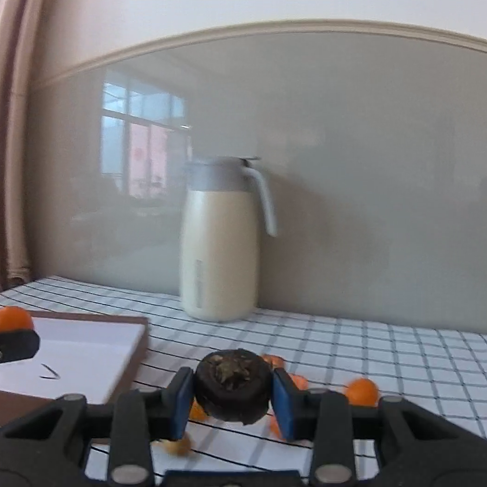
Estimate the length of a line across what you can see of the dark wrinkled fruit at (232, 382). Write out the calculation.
Real span ≈ 3.0 cm
Endpoints: (231, 421), (234, 349)
Span in pixels = √((234 - 231)² + (421 - 349)²) = 72 px
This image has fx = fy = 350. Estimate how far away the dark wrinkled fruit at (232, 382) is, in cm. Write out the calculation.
Distance from the camera = focal length × real span / span in pixels = 350 × 3.0 / 72 = 14.6 cm
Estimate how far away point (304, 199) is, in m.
0.594
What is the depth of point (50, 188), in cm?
79.1
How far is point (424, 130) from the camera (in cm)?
48.8
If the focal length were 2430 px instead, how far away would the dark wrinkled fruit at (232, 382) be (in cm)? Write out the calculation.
Distance from the camera = focal length × real span / span in pixels = 2430 × 3.0 / 72 = 101.2 cm
